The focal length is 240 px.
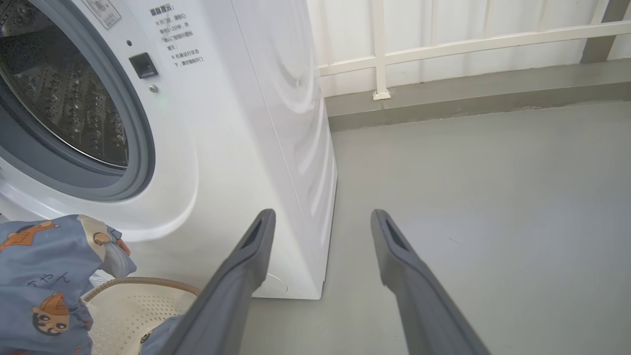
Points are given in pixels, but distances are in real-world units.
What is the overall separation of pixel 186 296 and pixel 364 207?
17.07 inches

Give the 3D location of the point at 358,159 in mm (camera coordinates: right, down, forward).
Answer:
(142, -56, 819)

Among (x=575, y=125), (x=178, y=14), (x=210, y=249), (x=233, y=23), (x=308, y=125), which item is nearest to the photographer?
(x=178, y=14)

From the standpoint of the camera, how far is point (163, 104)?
253mm

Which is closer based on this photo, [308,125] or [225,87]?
[225,87]

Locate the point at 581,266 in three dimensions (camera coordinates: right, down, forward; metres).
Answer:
(0.459, 0.156, 0.397)

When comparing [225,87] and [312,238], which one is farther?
[312,238]

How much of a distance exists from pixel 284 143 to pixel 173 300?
1.201 feet

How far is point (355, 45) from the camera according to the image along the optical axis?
88.1 cm

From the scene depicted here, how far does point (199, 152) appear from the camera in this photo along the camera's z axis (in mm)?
261

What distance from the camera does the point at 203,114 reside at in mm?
232

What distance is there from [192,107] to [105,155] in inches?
14.57

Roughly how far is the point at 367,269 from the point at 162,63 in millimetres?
471

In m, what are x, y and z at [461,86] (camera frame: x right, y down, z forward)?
(0.554, -0.342, 0.916)

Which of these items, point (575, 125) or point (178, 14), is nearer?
point (178, 14)

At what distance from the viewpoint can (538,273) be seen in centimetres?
40.8

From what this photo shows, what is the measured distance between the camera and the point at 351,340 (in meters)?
0.397

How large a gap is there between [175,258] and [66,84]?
464 millimetres

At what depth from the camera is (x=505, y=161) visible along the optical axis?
0.650 m

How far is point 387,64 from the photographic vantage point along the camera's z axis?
2.937ft

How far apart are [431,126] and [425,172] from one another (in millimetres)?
269

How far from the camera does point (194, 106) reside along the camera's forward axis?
22.8cm

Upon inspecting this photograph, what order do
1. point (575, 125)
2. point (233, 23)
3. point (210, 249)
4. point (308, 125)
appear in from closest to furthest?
point (233, 23)
point (210, 249)
point (308, 125)
point (575, 125)
